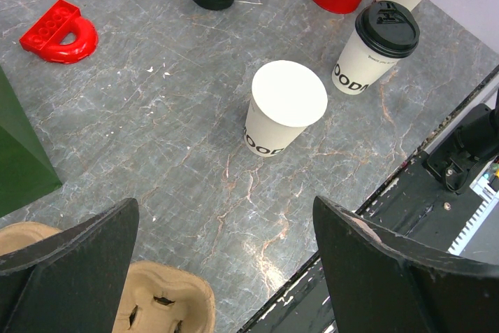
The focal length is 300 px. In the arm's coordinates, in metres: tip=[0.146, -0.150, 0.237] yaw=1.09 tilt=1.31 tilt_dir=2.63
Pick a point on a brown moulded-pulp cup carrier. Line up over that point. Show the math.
Brown moulded-pulp cup carrier: at (171, 305)
Spot straight below the gripper: (197, 262)
Error right in the image ~ -0.026 m
Error up in the image ~ -0.047 m
Image right, in the arm's axes = (cos(yaw), sin(yaw)) = (cos(1.09), sin(1.09)) = (0.462, 0.887)
Image up, in the arm's axes = (-sin(yaw), cos(yaw)) = (-0.887, 0.462)
Move = error right * image right + error up * image up = -0.026 * (0.462, 0.887) + (-0.047) * (-0.887, 0.462) = (0.030, -0.045) m
Goal = tip + move = (0.146, -0.150) + (0.030, -0.045) = (0.176, -0.195) m
Distance to move = sqrt(0.030**2 + (-0.045)**2) = 0.054 m
Lined up already (within 0.02 m)? 0.054 >= 0.02, so no
